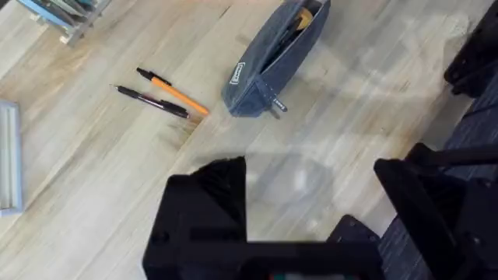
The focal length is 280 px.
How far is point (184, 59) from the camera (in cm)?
49.7
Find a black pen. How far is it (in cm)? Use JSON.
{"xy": [172, 108], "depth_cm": 48.0}
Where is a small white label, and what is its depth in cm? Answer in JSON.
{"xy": [234, 81], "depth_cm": 44.3}
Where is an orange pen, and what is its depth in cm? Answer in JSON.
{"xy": [158, 81], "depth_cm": 48.3}
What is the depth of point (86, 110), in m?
0.48
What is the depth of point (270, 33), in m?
0.42
